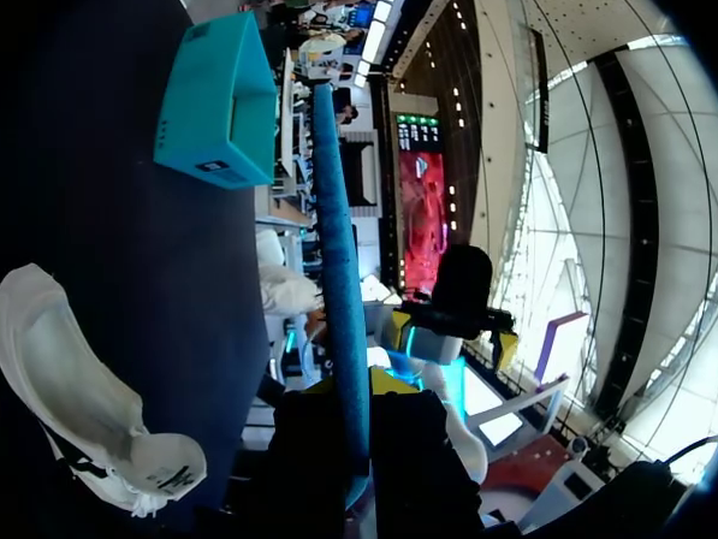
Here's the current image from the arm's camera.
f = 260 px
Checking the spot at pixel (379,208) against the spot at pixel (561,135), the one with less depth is the spot at pixel (561,135).
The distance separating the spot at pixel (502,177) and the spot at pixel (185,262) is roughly 6.45 meters.
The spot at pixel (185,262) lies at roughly 0.40 meters from the camera.
